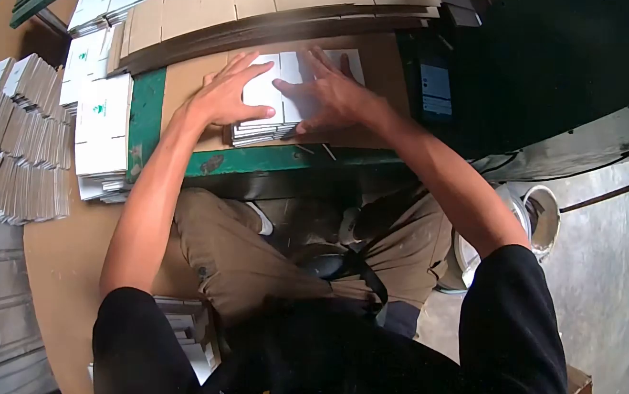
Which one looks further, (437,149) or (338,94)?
(338,94)

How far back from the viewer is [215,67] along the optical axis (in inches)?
21.32

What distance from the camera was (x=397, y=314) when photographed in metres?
0.53

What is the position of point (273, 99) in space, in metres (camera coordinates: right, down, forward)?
(-0.068, -0.166, 0.475)

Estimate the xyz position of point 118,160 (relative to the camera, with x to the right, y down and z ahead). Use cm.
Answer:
(-41.0, -7.5, 51.3)

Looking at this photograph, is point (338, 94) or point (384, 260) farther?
point (384, 260)

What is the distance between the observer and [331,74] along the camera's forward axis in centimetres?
43.4

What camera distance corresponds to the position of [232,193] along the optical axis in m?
1.09

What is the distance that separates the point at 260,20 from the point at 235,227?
16.68 inches

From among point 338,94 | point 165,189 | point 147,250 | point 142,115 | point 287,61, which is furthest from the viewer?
point 142,115

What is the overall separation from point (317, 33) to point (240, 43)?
158mm

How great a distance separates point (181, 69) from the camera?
1.796 ft

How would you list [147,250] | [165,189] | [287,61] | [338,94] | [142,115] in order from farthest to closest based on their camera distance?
[142,115] > [287,61] > [338,94] > [165,189] > [147,250]

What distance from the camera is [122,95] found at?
515 millimetres

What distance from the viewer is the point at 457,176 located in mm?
331

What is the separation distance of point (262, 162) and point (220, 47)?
264 mm

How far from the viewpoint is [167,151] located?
0.35 m

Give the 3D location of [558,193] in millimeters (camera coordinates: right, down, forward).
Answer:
(1480, -11, 1306)

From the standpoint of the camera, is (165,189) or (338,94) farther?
(338,94)

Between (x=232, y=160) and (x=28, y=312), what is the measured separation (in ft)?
6.44

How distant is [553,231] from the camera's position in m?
1.05

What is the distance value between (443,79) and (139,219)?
23.76 inches

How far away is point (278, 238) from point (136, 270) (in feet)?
2.89
